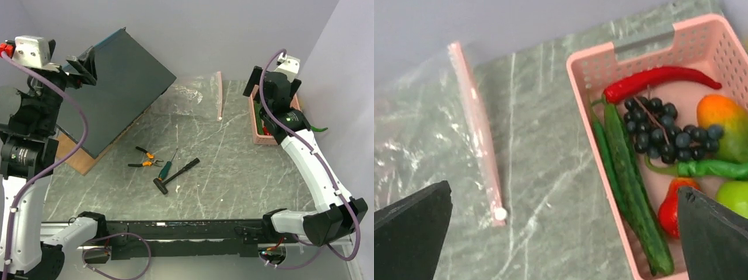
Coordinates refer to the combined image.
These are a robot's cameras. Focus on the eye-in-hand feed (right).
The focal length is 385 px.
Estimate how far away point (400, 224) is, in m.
0.108
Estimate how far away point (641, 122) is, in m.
0.489
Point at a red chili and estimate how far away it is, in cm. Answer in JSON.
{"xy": [656, 77], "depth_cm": 52.1}
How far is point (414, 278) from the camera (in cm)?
11.8
